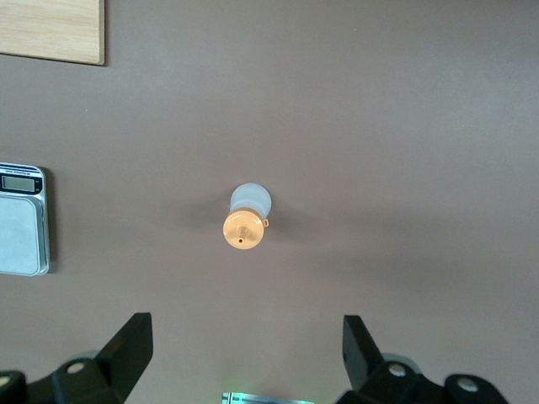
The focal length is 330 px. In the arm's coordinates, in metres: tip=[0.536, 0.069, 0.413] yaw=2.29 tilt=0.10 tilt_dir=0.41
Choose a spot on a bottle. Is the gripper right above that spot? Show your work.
Bottle: at (247, 216)
Spot straight below the gripper: (270, 187)
Gap right in the picture ≈ -0.025 m
Gap up in the picture ≈ -0.010 m
Picture right, in the arm's axes = (cos(yaw), sin(yaw)) = (cos(2.29), sin(2.29)) = (-0.659, 0.752)
Picture up, in the arm's axes = (-sin(yaw), cos(yaw)) = (-0.752, -0.659)
Move = gap right × picture right + gap up × picture up = -0.025 × (-0.659, 0.752) + (-0.010) × (-0.752, -0.659) = (0.024, -0.012) m
Target = tip + move = (0.536, 0.069) + (0.024, -0.012) = (0.560, 0.057) m
Distance to move = √(0.024² + (-0.012)²) = 0.027 m
Lined up (within 0.02 m)? 0.027 ≥ 0.02, so no
